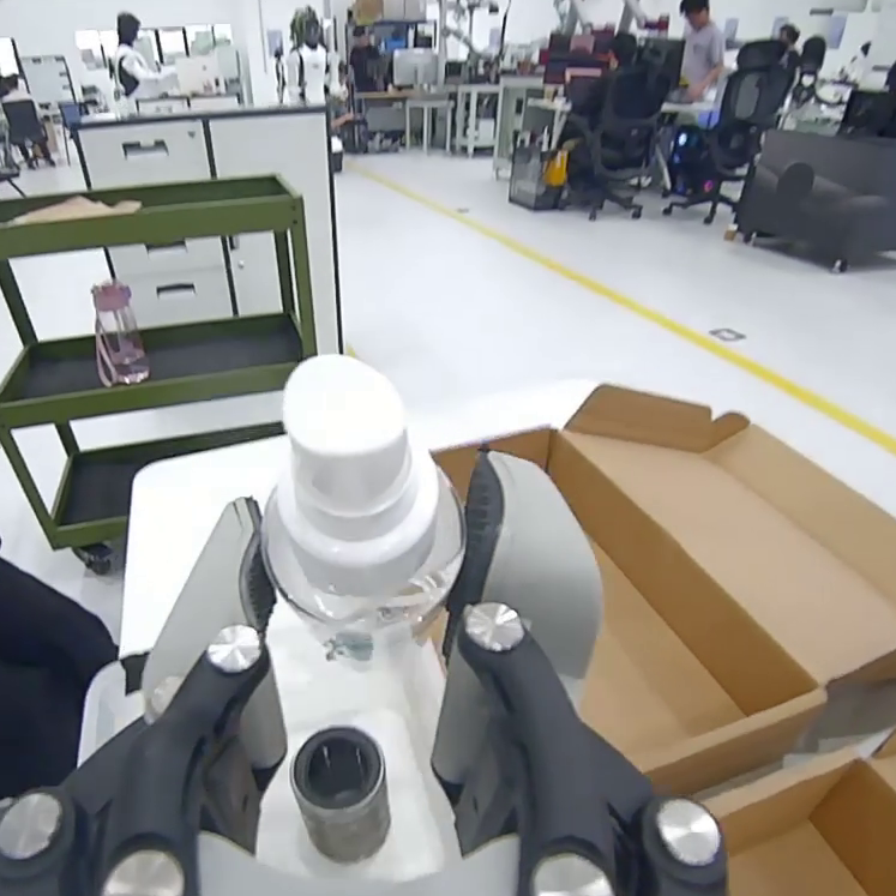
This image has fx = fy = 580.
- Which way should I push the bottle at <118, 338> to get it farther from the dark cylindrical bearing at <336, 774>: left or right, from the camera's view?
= left
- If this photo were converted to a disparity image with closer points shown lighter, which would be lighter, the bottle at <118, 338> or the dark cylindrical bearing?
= the dark cylindrical bearing
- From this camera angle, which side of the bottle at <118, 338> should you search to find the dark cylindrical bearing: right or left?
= right
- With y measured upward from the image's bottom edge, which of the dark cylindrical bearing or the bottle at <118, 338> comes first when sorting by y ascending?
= the dark cylindrical bearing
